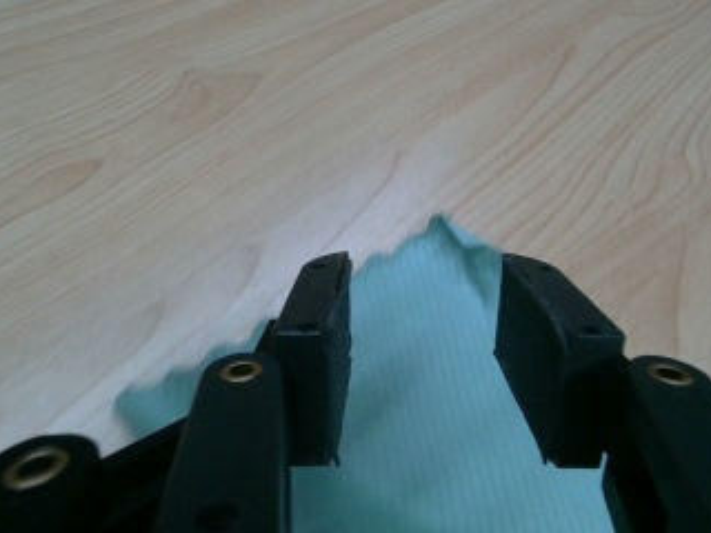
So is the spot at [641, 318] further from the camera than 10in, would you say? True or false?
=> False
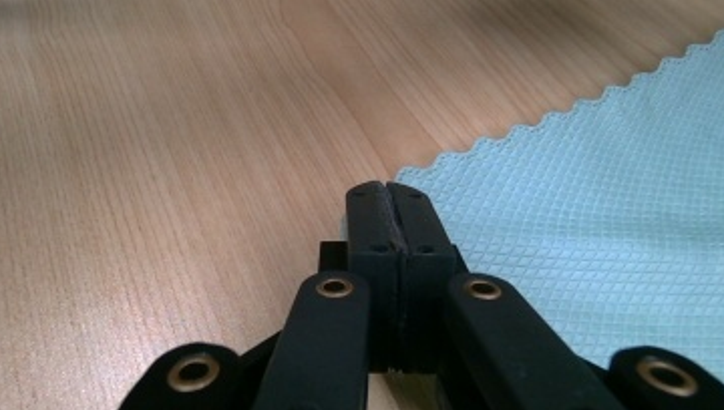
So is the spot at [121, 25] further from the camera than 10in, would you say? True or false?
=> False
